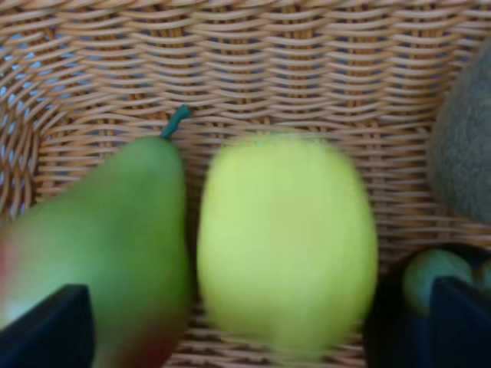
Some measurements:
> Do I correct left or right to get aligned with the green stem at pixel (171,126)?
left
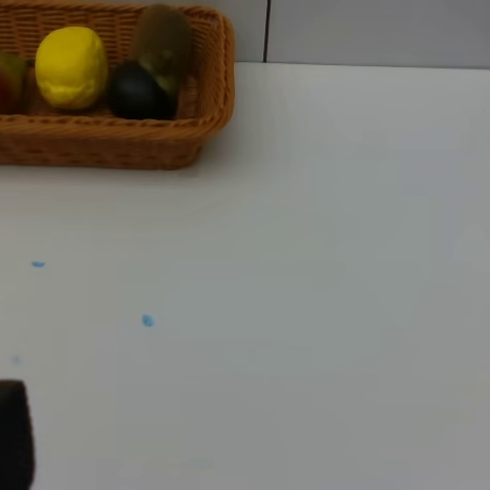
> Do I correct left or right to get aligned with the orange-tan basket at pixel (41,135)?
left
